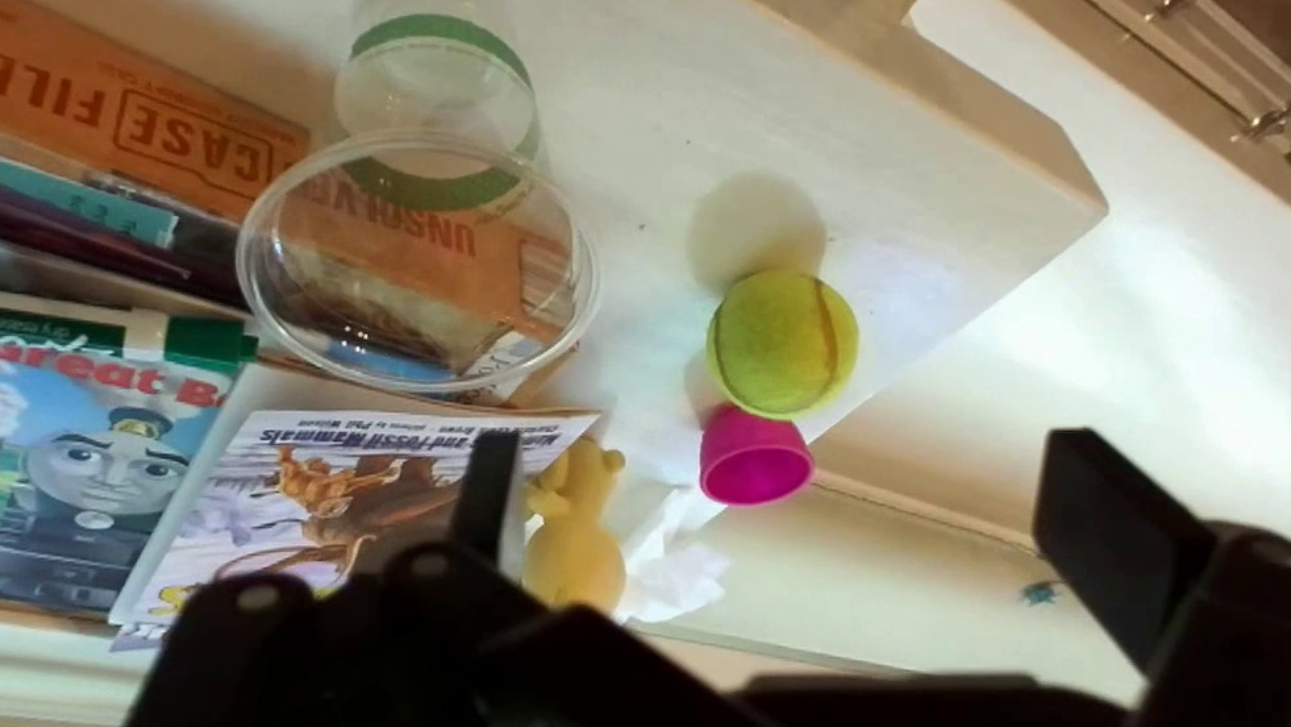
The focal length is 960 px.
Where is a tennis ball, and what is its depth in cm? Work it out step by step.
Pixel: (783, 327)
Edge pixels: (743, 407), (821, 282)
Span in pixels = √((821 - 743)² + (407 - 282)²) = 147 px
Physical span ≈ 6.0 cm
Distance from the camera = focal length × physical span / span in pixels = 960 × 6.0 / 147 = 39.2 cm
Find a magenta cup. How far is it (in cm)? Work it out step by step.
Pixel: (753, 455)
Edge pixels: (701, 446), (810, 478)
Span in pixels = √((810 - 701)² + (478 - 446)²) = 114 px
Physical span ≈ 6.0 cm
Distance from the camera = focal length × physical span / span in pixels = 960 × 6.0 / 114 = 50.5 cm
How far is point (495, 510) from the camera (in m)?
0.13
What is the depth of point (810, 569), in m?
1.02
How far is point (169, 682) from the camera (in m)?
0.09
